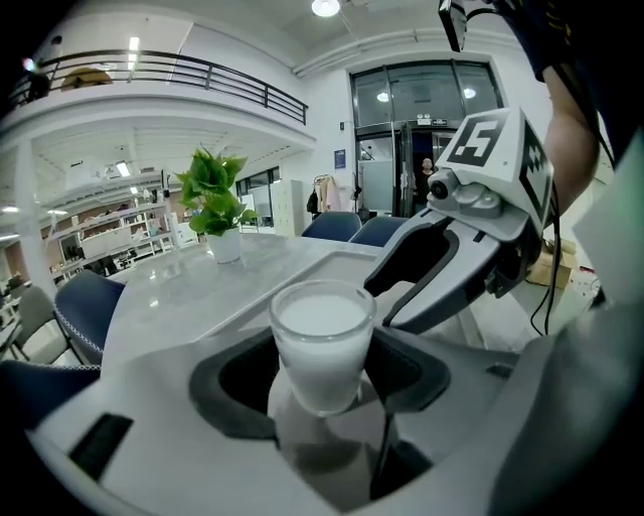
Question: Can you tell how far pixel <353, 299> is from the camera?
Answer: 0.08 m.

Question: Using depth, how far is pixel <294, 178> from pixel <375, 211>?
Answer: 2.51 m.

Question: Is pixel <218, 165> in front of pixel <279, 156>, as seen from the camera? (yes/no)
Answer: Yes.

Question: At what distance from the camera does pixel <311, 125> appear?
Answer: 3.37 m.

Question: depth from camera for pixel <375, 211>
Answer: 3.52 m.

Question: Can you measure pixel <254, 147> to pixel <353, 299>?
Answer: 4.64 m.

